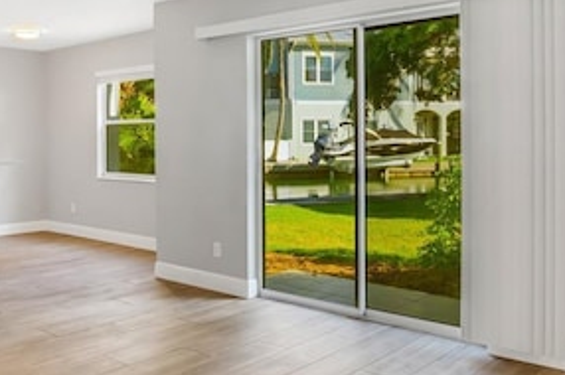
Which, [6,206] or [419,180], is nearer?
[419,180]

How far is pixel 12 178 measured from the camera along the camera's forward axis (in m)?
7.99

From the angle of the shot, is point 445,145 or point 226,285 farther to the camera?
point 226,285

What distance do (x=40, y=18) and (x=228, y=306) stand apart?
3636mm

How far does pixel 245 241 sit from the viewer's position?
16.7ft

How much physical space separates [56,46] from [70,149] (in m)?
1.43

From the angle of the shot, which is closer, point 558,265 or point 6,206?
point 558,265

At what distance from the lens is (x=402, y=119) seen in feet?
14.4

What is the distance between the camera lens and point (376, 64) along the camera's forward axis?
446 cm

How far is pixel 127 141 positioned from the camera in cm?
752

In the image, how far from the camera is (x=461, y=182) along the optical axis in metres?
4.08

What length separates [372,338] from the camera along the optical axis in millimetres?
4166

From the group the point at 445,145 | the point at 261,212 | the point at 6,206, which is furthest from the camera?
the point at 6,206

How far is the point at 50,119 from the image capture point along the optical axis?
831 cm

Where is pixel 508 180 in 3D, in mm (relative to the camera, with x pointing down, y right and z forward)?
(-59, 1308, 3762)

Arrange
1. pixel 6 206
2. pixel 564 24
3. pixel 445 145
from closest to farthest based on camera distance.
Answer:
pixel 564 24 < pixel 445 145 < pixel 6 206

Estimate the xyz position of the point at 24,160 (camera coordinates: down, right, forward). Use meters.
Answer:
(-0.37, -3.62, 8.16)

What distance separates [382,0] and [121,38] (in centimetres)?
421

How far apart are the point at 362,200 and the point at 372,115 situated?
63cm

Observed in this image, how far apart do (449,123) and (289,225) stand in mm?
1611

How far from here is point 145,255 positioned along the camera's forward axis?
268 inches

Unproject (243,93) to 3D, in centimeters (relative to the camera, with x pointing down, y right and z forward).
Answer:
(-79, -33, 500)

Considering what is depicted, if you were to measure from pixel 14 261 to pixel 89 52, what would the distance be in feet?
9.65
